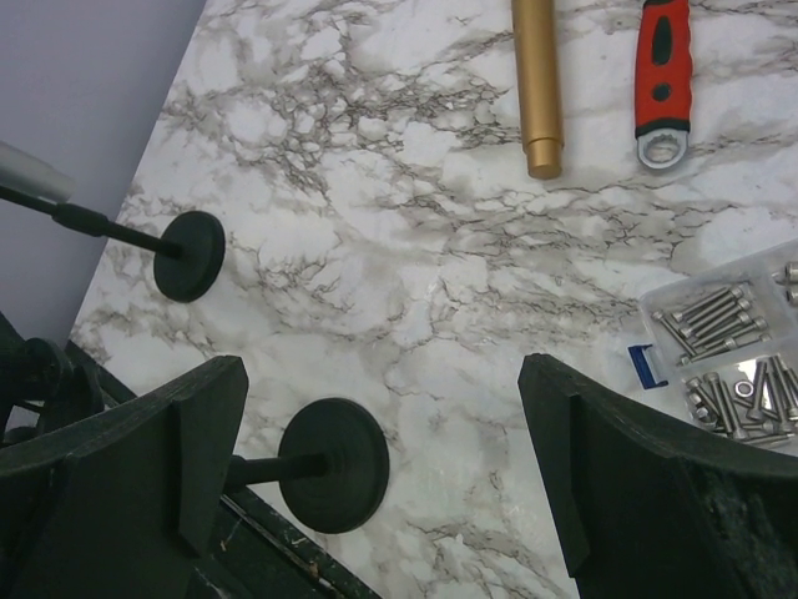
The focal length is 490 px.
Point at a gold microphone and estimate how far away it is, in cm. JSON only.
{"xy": [539, 144], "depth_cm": 36.0}
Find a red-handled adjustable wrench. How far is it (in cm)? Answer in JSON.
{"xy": [663, 69], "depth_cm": 33.6}
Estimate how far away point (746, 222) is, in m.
0.307
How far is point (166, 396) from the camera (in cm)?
10.6
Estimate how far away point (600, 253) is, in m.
0.348
